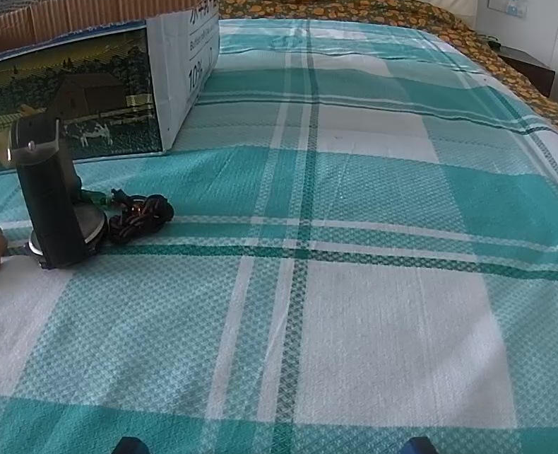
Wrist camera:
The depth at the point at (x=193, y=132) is 278mm.
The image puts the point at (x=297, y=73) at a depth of 385mm.
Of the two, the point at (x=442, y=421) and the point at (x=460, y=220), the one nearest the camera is the point at (x=442, y=421).
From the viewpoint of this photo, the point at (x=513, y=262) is 179mm away.
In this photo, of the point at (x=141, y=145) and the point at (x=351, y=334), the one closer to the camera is the point at (x=351, y=334).
